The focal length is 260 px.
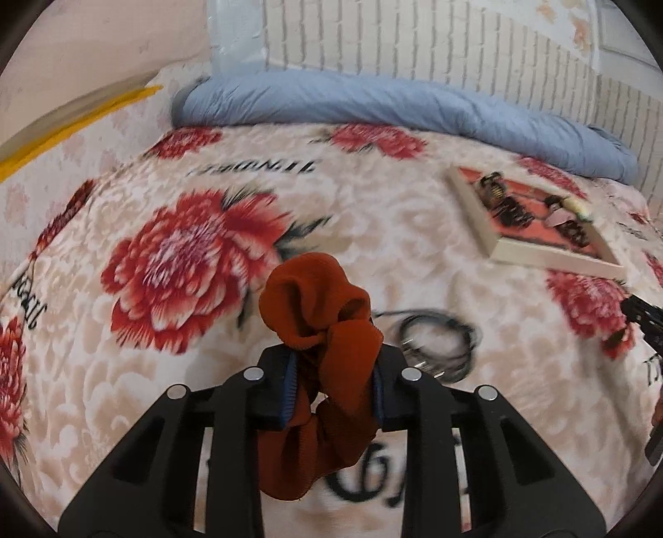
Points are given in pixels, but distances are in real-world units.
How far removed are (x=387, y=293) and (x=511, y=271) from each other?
6.57 inches

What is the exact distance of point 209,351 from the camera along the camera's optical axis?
7.28 inches

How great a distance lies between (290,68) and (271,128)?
52.9 cm

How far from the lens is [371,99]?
0.617 meters

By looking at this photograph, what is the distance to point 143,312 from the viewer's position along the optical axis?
0.679 ft

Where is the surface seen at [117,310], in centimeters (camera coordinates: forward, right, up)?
(20.5, -23.5, -5.2)

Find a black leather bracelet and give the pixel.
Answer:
[439,343]

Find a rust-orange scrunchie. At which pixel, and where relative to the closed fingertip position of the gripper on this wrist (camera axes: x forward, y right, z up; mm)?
(327, 331), offset (-41, -1, 11)

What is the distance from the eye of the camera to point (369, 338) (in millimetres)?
85

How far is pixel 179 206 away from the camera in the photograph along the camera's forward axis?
0.345 meters

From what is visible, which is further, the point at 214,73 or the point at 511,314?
the point at 214,73

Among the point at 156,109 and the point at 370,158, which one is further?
the point at 156,109

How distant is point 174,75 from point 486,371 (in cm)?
109.4

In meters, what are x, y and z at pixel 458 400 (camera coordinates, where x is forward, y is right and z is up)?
(0.066, 0.041, -0.044)

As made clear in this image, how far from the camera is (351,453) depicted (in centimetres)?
8.5

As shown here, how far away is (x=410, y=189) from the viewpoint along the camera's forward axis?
1.223 feet

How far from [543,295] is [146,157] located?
2.894 ft

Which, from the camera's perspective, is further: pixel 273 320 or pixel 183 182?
pixel 183 182

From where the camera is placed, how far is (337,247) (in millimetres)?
274
